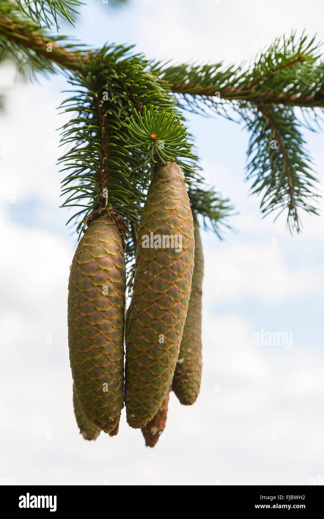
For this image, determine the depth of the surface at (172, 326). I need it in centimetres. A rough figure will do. around 33 centimetres
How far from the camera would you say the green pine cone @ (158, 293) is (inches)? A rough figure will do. around 13 inches
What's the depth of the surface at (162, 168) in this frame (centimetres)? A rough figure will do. around 35 centimetres
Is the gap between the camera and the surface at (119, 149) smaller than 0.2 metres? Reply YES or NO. NO
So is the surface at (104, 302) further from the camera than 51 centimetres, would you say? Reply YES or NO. NO
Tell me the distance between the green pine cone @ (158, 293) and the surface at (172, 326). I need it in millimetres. around 17 millimetres
